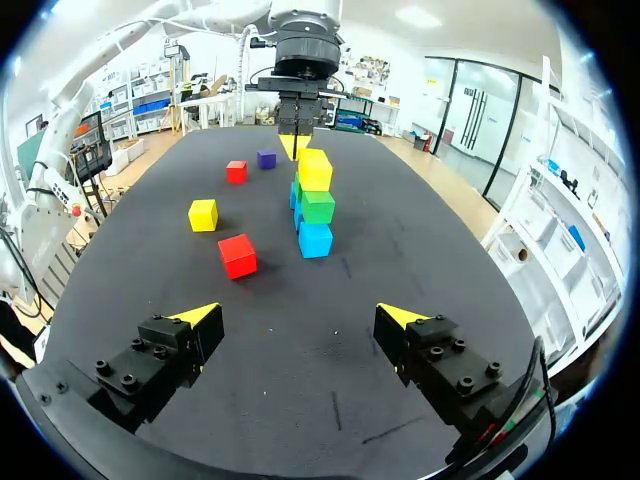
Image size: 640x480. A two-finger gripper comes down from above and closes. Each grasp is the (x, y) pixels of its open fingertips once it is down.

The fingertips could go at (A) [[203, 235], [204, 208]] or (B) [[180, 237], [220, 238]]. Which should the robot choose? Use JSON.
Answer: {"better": "A", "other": "misses"}

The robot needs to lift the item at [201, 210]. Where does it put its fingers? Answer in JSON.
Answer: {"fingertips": [[186, 221], [224, 220]]}

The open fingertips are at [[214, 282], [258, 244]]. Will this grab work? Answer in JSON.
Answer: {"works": true}

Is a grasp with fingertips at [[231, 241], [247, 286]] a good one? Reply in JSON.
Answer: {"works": true}

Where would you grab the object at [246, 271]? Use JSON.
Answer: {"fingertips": [[214, 270], [261, 254]]}

